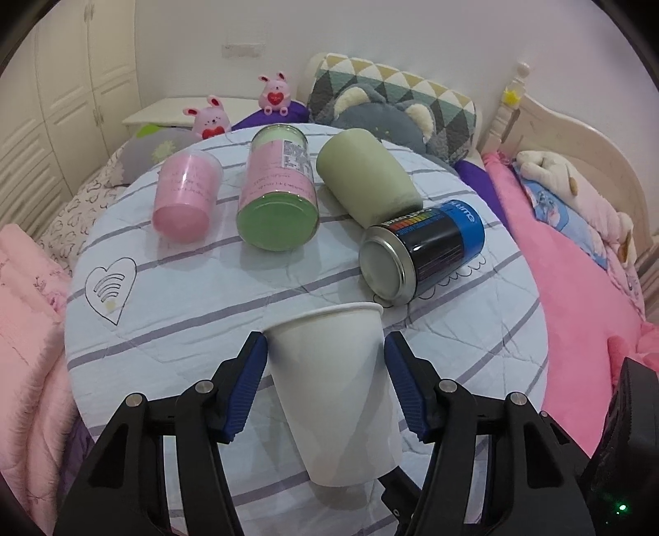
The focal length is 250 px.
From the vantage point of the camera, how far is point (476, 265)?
24.3 cm

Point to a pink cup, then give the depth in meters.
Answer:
(185, 198), 0.176 meters

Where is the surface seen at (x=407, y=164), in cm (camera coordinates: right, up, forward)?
(12.6, 16.2, 34.7)

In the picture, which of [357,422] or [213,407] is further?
[357,422]

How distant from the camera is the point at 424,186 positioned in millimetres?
316

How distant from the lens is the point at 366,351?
0.353ft

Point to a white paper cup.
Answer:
(334,392)

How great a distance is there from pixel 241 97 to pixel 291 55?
38.4 cm

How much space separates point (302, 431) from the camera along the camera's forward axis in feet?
0.327

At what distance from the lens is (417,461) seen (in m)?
0.126

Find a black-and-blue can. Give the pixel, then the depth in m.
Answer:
[420,252], 0.162 m

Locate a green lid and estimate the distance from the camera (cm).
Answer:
(278, 223), 18.7 cm

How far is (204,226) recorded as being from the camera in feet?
0.642

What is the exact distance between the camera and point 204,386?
0.232ft

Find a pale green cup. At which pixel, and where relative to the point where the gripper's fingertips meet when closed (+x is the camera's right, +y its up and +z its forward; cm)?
[367,173], offset (3.8, 12.1, 8.0)

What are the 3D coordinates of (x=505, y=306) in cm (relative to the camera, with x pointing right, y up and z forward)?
(19.0, -3.7, 21.5)

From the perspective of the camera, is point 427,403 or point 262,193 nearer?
point 427,403

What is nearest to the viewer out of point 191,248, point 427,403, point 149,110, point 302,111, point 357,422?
point 427,403

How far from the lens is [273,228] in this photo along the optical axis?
19.0 centimetres

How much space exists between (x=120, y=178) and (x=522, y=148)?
181.6 centimetres

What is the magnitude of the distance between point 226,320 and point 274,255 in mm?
70

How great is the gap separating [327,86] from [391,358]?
100.8cm
